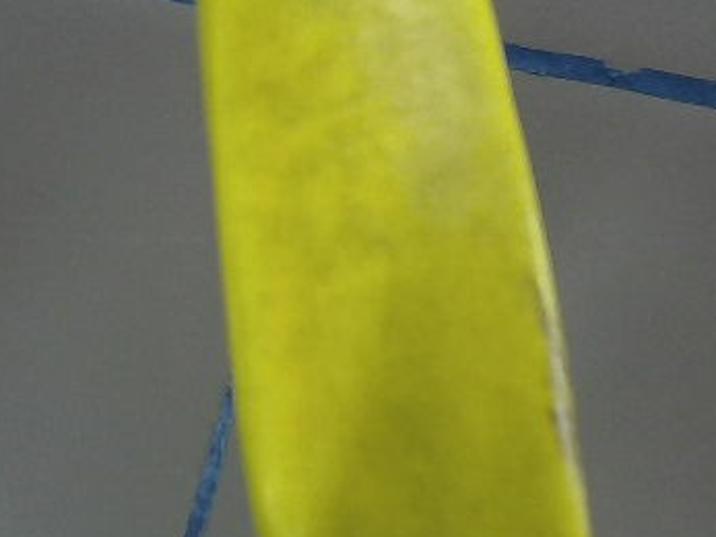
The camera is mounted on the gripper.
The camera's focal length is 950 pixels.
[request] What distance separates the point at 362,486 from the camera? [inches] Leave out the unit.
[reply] 4.1
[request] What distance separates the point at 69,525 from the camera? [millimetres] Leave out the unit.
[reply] 478
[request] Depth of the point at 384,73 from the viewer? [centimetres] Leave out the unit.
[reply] 10.8
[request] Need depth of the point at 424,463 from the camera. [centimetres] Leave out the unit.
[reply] 10.2
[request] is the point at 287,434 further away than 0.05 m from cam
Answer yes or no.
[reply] yes
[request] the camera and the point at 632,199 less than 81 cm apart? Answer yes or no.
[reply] yes
